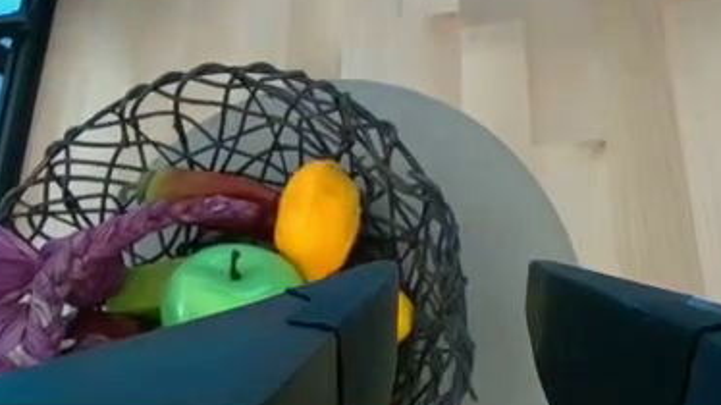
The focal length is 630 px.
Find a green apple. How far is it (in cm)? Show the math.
Position in the image: (234, 274)
Edge pixels: (164, 294), (286, 258)
Size in the image = sqrt((286 - 164)^2 + (294 - 258)^2) = 127 px
Real size ≈ 6.8 cm
Depth = focal length * real size / size in the image = 630 * 6.8 / 127 = 33.7 cm
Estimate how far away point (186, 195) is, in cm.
40.9
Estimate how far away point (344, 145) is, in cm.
39.8
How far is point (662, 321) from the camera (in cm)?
7.1
